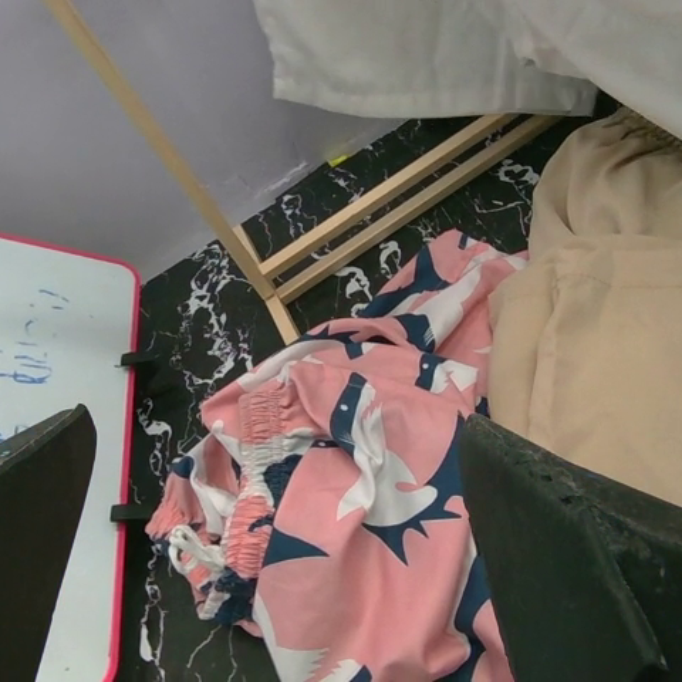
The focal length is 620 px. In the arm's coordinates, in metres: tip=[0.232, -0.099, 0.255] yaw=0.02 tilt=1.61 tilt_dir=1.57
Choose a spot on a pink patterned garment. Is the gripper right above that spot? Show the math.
Pink patterned garment: pixel (358, 485)
Spot straight below the gripper: (469, 639)
Gap right in the image ~ -0.045 m
Gap up in the image ~ 0.091 m
Image right, in the arm's axes = (cos(yaw), sin(yaw)) = (cos(0.02), sin(0.02)) = (1.000, 0.020)
Image up, in the arm's axes = (-sin(yaw), cos(yaw)) = (-0.020, 1.000)
Move = gap right * image right + gap up * image up = -0.045 * (1.000, 0.020) + 0.091 * (-0.020, 1.000) = (-0.047, 0.090) m
New position = tip + move = (0.232, -0.099) + (-0.047, 0.090) = (0.185, -0.009) m
Length of the move = sqrt((-0.047)**2 + 0.090**2) = 0.102 m
Lined up (within 0.02 m)? 0.102 >= 0.02, so no
